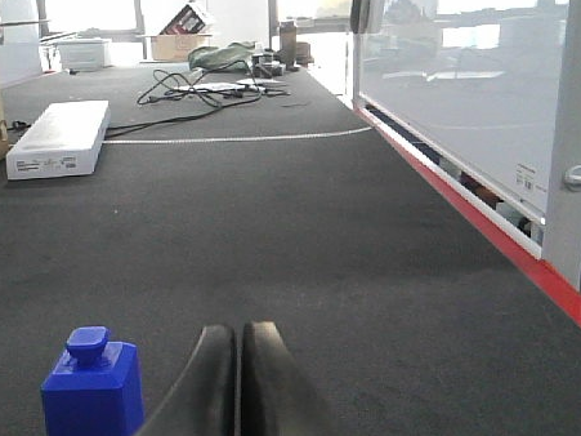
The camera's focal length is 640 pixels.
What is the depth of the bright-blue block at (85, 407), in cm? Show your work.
Actual size ≈ 5.5 cm
Edges: (45, 413), (141, 400)
Size in pixels = √((141 - 45)² + (413 - 400)²) = 97 px
Depth = focal length × actual size / size in pixels = 640 × 5.5 / 97 = 36.3 cm
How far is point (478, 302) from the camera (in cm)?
56.8
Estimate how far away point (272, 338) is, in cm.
12.1
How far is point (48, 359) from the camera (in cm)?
51.0
